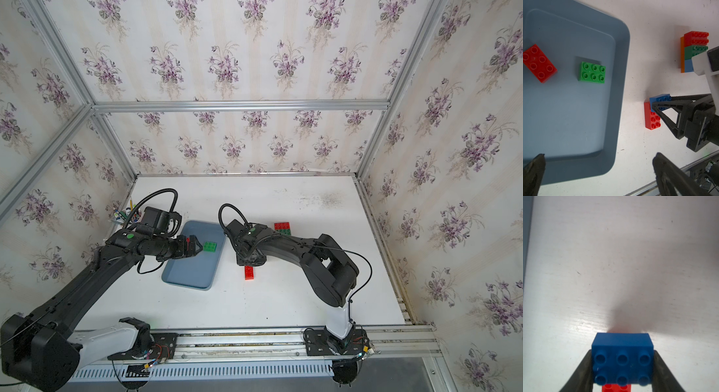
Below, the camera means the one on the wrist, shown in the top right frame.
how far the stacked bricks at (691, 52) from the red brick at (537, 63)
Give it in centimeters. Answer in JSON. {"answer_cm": 36}
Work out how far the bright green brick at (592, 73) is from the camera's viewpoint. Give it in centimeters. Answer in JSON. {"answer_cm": 20}
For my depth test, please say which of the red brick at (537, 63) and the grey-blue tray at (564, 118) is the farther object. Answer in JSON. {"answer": "grey-blue tray"}
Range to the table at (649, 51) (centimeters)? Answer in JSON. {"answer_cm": 29}
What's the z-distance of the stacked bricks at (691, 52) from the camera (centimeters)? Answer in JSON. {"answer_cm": 32}
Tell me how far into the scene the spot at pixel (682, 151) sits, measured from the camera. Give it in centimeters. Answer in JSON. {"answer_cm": 40}
